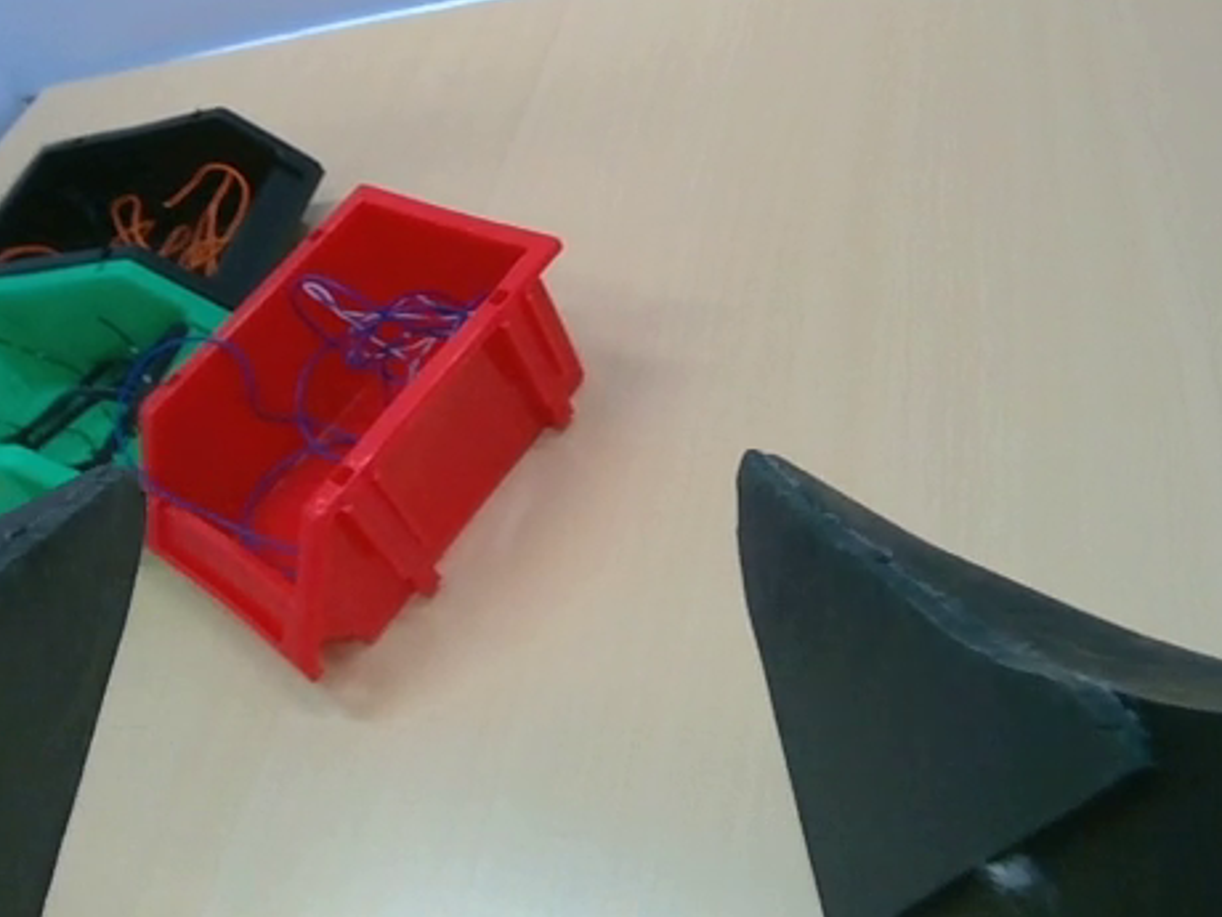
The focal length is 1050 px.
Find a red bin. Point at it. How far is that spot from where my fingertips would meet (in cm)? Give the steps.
Where the fingertips would meet: at (435, 486), depth ≈ 14.9 cm
Red bin: at (312, 543), depth ≈ 35.9 cm
Ahead = object depth - fingertip depth = 35.9 - 14.9 = 21.0 cm
Right of the fingertips ≈ -5.0 cm
Down from the fingertips ≈ 4.7 cm
Total distance = √(ahead² + right² + down²) = √(21.0² + (-5.0)² + 4.7²) = 22.1 cm
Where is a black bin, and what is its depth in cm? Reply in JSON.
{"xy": [197, 195], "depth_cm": 61.6}
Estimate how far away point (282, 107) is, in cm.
72.2
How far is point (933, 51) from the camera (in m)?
0.513
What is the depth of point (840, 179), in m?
0.477
